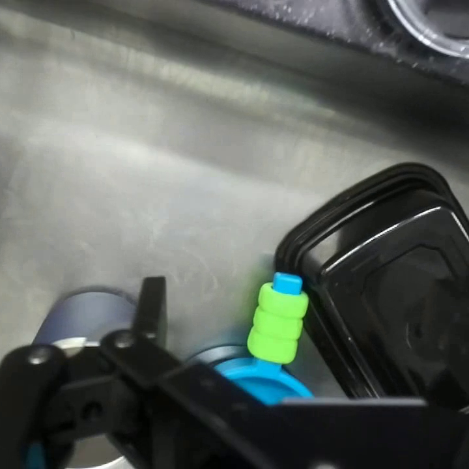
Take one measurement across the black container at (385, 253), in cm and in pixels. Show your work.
True span ≈ 18.4 cm
Opposite edges: (341, 192), (459, 405)
Apparent span = √((459 - 341)² + (405 - 192)²) = 244 px
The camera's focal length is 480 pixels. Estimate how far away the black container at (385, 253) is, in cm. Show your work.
Distance from the camera = focal length × true span / apparent span = 480 × 18.4 / 244 = 36.2 cm
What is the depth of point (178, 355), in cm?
38.7
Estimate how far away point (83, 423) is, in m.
0.114
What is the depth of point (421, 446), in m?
0.085
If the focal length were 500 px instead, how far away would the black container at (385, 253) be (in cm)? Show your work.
Distance from the camera = focal length × true span / apparent span = 500 × 18.4 / 244 = 37.7 cm
